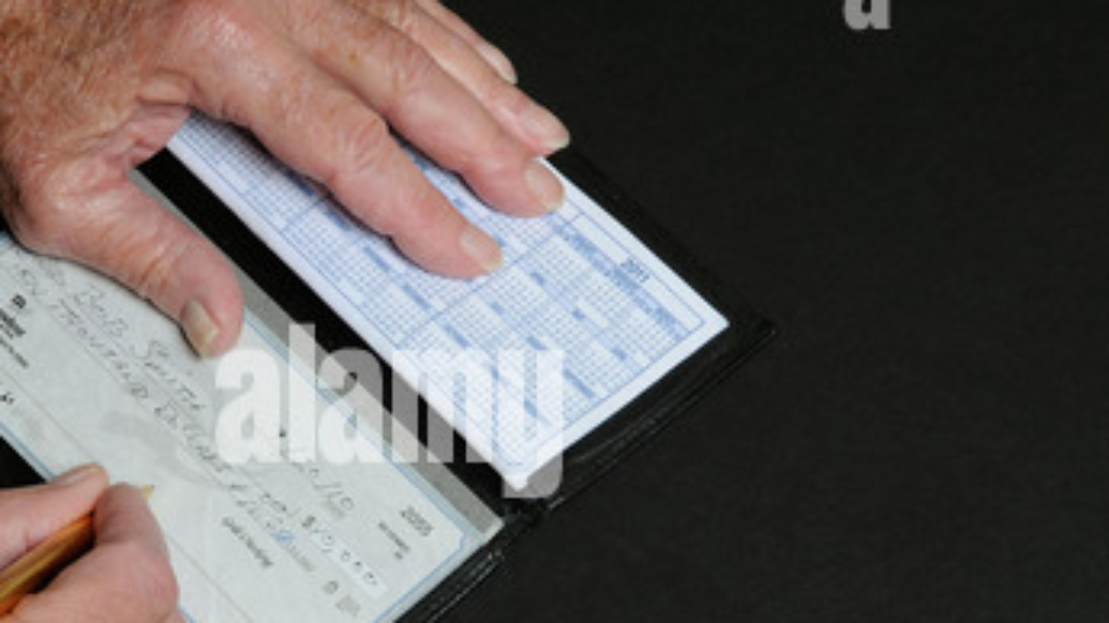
What's the span of the blue lined register page along its longest direction?
(a) 50.0 cm (b) 14.5 cm (c) 93.1 cm (d) 26.9 cm
(b)
Grasp planning: width of the blue lined register page?
(a) 3.8 cm (b) 6.9 cm
(b)
